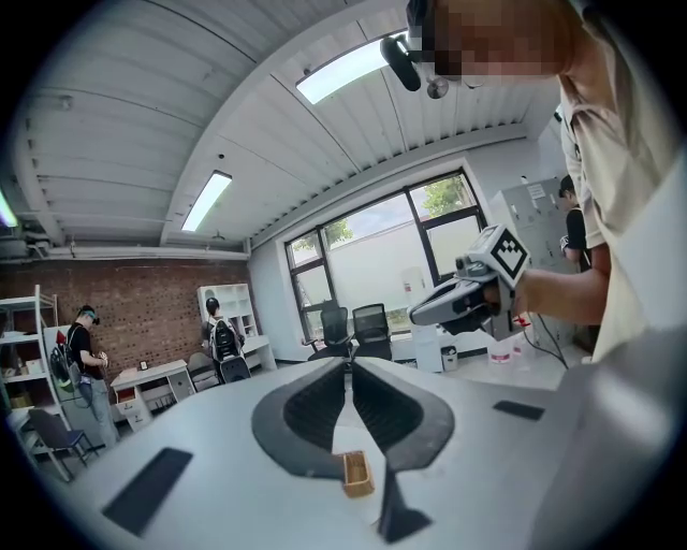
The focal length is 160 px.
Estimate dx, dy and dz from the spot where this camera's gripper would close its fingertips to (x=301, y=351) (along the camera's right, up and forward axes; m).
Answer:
(-0.910, -1.475, 2.940)

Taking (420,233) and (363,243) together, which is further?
(363,243)

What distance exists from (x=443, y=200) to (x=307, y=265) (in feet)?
8.994

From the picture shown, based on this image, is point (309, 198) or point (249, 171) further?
point (309, 198)

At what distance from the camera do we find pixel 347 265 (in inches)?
114.24

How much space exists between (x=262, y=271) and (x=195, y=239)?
1.591 meters

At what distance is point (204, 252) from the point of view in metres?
2.476

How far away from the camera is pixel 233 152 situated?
125.7 centimetres

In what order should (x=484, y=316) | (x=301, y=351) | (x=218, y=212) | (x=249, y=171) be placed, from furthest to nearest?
(x=301, y=351) → (x=218, y=212) → (x=249, y=171) → (x=484, y=316)

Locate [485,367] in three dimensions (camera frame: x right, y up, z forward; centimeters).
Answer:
(162.6, -106.2, 137.7)

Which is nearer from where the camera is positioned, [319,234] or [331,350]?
[331,350]

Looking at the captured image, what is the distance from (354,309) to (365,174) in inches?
82.14

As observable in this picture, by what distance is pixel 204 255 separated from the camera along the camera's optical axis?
2.565 metres

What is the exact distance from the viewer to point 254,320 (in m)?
3.284

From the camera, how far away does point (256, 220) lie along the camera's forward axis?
2.804 meters

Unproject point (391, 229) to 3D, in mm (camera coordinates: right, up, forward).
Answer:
(745, 773, 2531)

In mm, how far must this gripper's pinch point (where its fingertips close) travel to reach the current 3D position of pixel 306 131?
2037

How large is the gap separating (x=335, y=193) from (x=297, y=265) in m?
1.711

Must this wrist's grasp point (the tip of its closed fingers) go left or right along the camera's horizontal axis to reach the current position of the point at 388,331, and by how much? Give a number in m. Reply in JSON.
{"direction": "right", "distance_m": 0.573}

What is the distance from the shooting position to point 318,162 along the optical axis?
6.081 feet

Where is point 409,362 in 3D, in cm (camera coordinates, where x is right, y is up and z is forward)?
(95.1, -128.2, 215.5)

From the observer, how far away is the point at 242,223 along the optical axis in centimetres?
273.0

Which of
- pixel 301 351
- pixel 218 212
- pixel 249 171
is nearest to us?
pixel 249 171

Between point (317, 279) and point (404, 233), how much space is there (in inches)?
72.60

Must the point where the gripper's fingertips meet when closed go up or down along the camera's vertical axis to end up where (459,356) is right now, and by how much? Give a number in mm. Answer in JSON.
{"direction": "down", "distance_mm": 1025}

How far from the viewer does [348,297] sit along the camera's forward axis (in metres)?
2.909

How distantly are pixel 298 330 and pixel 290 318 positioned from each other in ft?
1.025
